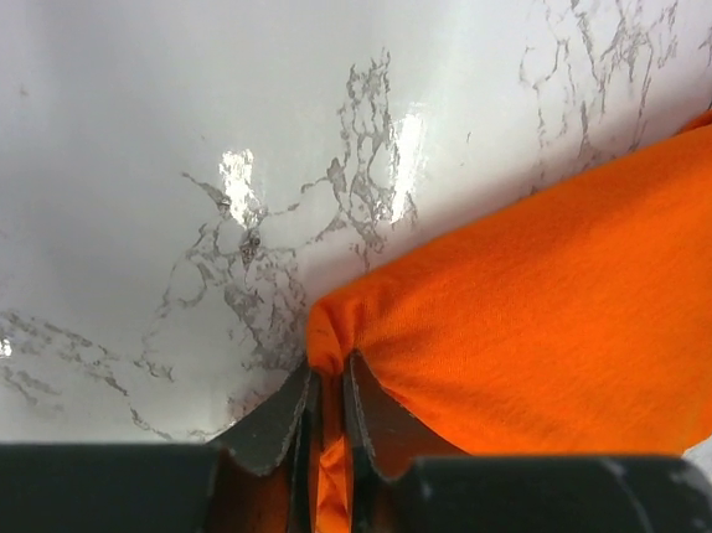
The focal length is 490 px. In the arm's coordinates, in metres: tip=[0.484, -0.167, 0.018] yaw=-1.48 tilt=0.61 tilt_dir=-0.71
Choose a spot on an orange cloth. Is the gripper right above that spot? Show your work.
Orange cloth: pixel (558, 325)
Spot straight below the gripper: (330, 360)
Gap right in the image ≈ 0.087 m
Gap up in the image ≈ -0.005 m (measured parallel to the ground, though from here the point appears above the landing spot)
Image right, in the arm's axes = (cos(yaw), sin(yaw)) = (cos(-1.48), sin(-1.48)) = (0.091, -0.996)
Image up, in the arm's axes = (-sin(yaw), cos(yaw)) = (0.996, 0.091)
Move = gap right × image right + gap up × image up = 0.087 × (0.091, -0.996) + (-0.005) × (0.996, 0.091) = (0.003, -0.087) m
Target = tip + move = (0.484, -0.167) + (0.003, -0.087) = (0.487, -0.254) m
Distance to move = √(0.003² + (-0.087)²) = 0.087 m
Lined up (within 0.02 m)? 0.087 ≥ 0.02, so no
